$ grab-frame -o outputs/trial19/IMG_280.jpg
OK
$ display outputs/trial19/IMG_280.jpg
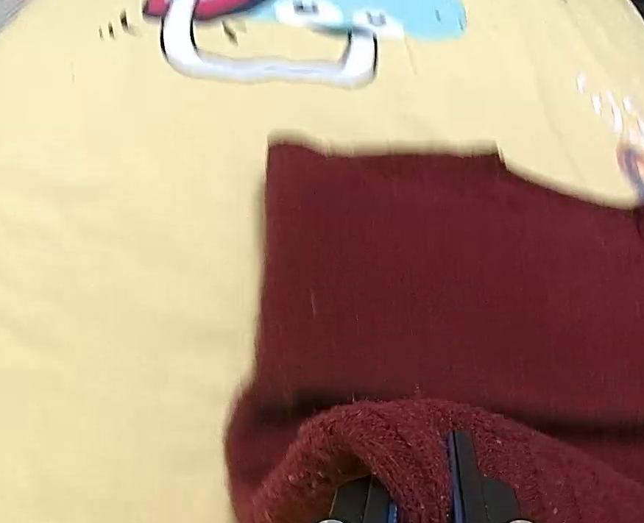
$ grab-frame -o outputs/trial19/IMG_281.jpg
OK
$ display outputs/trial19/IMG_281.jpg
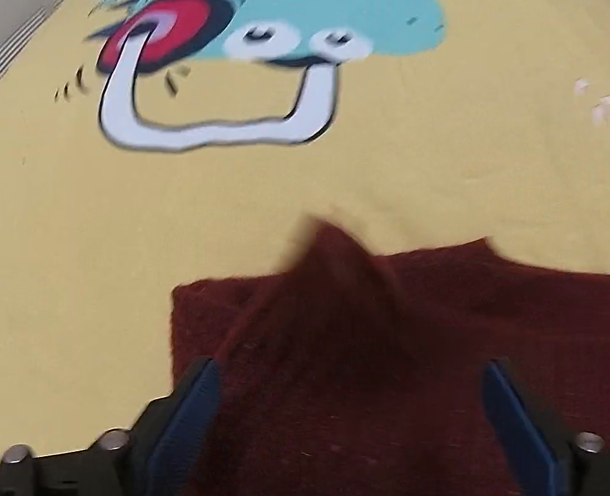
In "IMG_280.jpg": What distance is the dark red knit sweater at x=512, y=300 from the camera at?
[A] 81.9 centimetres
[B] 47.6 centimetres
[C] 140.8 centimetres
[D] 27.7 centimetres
D
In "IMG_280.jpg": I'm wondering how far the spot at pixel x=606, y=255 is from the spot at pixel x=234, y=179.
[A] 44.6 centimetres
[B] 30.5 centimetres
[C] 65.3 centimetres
B
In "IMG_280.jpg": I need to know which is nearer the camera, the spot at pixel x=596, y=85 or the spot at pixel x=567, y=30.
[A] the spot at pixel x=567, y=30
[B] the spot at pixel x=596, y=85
B
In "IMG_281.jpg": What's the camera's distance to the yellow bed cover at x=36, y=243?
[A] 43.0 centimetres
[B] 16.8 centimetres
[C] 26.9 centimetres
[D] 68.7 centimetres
C
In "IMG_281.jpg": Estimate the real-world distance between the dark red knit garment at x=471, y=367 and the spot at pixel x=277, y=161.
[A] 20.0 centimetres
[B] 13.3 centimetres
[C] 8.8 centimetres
A
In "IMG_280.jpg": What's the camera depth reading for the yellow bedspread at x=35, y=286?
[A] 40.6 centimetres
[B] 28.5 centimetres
B
